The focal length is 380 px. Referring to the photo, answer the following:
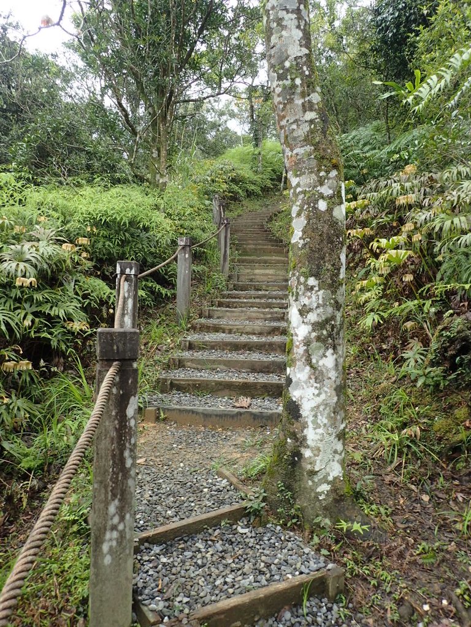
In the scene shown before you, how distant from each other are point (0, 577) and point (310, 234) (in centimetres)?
253

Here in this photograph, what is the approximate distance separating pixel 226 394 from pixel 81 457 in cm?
301

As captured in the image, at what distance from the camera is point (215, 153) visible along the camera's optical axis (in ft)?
54.1

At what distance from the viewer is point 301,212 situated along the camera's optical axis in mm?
2322

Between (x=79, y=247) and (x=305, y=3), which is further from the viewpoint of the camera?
(x=79, y=247)

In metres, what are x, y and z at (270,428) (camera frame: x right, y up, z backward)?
(0.32, -1.05, -3.50)

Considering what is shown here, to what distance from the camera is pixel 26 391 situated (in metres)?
3.47

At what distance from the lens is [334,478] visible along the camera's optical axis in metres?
2.29

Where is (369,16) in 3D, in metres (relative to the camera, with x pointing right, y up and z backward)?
(3.43, 7.61, -9.79)

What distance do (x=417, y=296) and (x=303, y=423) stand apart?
2267 millimetres

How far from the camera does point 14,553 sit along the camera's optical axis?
2.29 meters

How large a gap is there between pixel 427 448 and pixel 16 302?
3825 mm

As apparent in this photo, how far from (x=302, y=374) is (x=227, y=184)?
12.3 m

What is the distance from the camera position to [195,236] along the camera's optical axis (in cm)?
671

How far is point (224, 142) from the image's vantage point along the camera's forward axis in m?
18.3

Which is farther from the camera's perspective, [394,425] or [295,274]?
[394,425]

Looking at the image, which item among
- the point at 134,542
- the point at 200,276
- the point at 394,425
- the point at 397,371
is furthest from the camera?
the point at 200,276

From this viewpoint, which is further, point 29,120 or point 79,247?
point 29,120

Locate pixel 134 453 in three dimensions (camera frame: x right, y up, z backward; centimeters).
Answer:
(-42, -58, -158)

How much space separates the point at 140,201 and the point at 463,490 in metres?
5.32

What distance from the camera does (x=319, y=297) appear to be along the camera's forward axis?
2.27 meters

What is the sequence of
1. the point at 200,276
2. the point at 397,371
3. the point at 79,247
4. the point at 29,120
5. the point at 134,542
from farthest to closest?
the point at 29,120, the point at 200,276, the point at 79,247, the point at 397,371, the point at 134,542

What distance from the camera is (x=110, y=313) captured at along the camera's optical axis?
4613 millimetres
